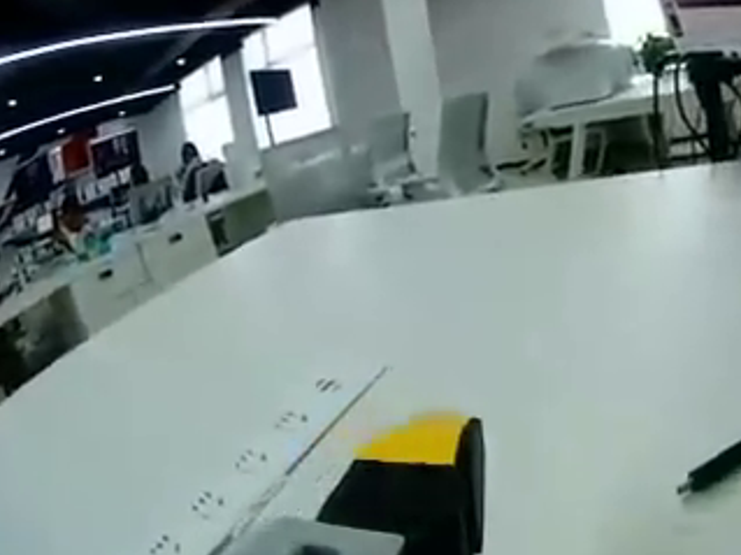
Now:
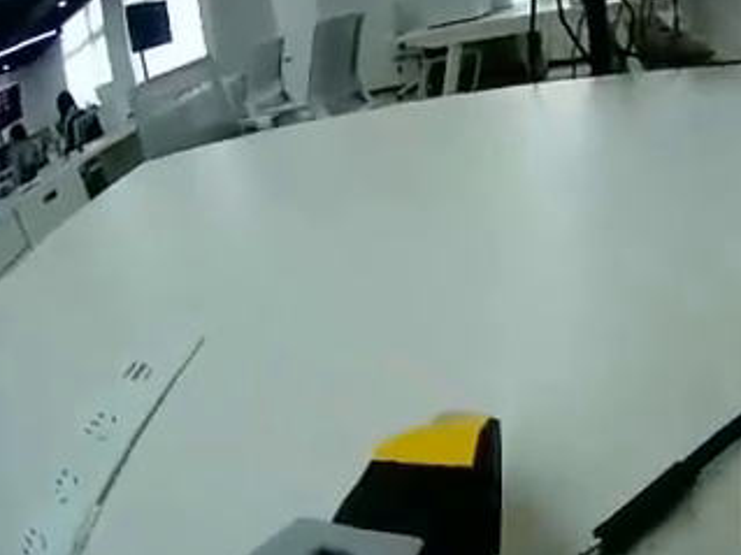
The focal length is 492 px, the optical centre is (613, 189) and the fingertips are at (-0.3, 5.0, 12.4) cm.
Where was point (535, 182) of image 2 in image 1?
[650, 254]
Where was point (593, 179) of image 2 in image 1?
[706, 255]
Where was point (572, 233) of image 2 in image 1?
[687, 296]
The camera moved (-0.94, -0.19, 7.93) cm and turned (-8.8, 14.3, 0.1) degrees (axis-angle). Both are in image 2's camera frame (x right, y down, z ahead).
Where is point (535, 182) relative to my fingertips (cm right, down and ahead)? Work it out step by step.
In image 1: (650, 254)
Lens distortion: small
Corrected for the turn = (650, 254) rotated by (8.8, -14.3, -0.1) degrees = (526, 178)
Parallax in x = 526 - 535 = -9 px, too small to triangulate
Estimated depth ~ 32.2 cm
Right of the camera = (x - centre x) * depth / focal length = (535 - 613) * 32.2 / 492 = -5.1 cm
Down from the camera = (y - centre y) * depth / focal length = (182 - 189) * 32.2 / 492 = -0.5 cm
Offset = (right, down, depth) - fingertips = (-5.1, -0.5, 32.2) - (-0.3, 5.0, 12.4) = (-4.8, -5.5, 19.8) cm
Between the fingers? no
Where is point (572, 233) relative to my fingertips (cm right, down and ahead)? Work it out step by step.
In image 1: (687, 296)
Lens distortion: too large to triangulate
Estimated depth ~ 25.6 cm
Right of the camera = (x - centre x) * depth / focal length = (572 - 613) * 25.6 / 492 = -2.1 cm
Down from the camera = (y - centre y) * depth / focal length = (233 - 189) * 25.6 / 492 = 2.3 cm
Offset = (right, down, depth) - fingertips = (-2.1, 2.3, 25.6) - (-0.3, 5.0, 12.4) = (-1.8, -2.7, 13.2) cm
Between the fingers? no
